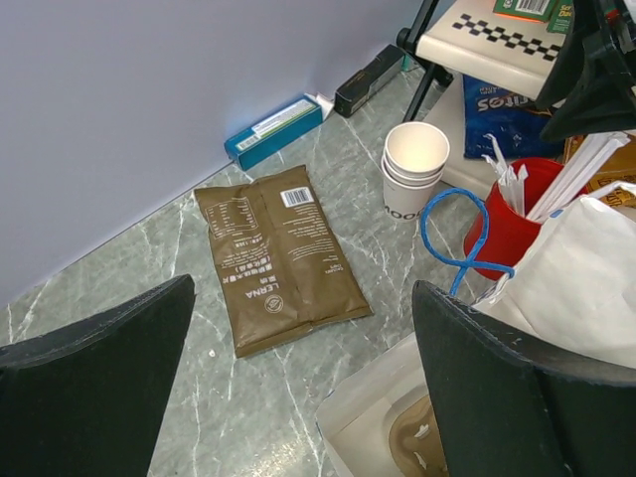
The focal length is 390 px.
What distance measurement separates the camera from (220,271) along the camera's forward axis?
0.581m

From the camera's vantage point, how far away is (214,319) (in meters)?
0.566

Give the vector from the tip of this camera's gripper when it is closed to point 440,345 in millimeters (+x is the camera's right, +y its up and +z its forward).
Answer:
(43, -13, -35)

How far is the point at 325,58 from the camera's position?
71.9 centimetres

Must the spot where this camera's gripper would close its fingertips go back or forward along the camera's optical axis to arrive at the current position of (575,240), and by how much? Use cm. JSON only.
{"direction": "forward", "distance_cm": 19.8}

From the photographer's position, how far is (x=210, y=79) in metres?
0.588

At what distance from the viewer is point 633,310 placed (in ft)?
1.114

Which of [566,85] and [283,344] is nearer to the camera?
[566,85]

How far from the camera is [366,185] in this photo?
26.52 inches

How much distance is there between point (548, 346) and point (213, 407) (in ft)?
1.642

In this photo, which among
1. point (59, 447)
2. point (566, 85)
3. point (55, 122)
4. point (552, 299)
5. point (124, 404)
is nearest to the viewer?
point (59, 447)

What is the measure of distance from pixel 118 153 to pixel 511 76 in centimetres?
53.9

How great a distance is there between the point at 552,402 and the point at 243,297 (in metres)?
0.513

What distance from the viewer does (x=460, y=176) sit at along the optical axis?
63.9 centimetres

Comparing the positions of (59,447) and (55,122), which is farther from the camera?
(55,122)

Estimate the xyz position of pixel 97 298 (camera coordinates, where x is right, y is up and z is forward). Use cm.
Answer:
(-33.6, -8.9, 59.3)

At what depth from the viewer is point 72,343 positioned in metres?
0.083

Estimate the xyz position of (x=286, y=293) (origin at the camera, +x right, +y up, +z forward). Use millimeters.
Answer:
(-42, -74, 549)

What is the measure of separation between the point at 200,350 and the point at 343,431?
0.223 meters

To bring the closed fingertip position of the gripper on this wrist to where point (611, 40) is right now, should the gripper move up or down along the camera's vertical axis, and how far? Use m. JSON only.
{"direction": "up", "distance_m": 0.155}

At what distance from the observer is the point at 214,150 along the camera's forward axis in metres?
0.686

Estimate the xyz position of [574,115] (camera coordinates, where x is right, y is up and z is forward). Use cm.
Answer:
(22.6, 11.0, 33.7)

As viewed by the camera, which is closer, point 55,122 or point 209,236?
point 55,122

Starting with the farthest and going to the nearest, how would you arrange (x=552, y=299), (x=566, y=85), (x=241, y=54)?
(x=241, y=54), (x=552, y=299), (x=566, y=85)

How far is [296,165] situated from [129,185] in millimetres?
280

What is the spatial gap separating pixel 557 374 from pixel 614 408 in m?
0.013

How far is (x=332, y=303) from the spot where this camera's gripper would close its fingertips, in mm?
403
